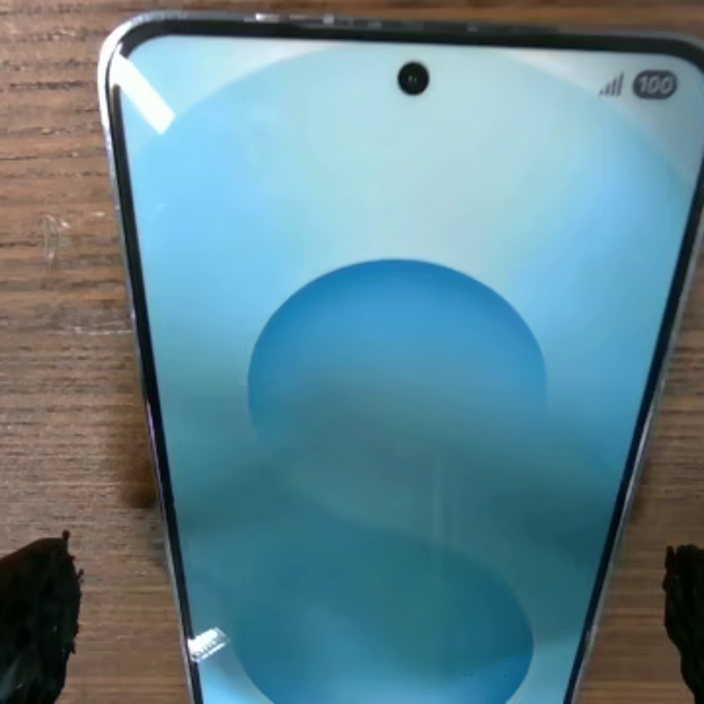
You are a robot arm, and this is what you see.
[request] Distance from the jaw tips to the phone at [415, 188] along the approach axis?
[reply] 0.8cm
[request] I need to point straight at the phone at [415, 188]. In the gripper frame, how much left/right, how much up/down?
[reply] right 0.5cm / up 5.6cm
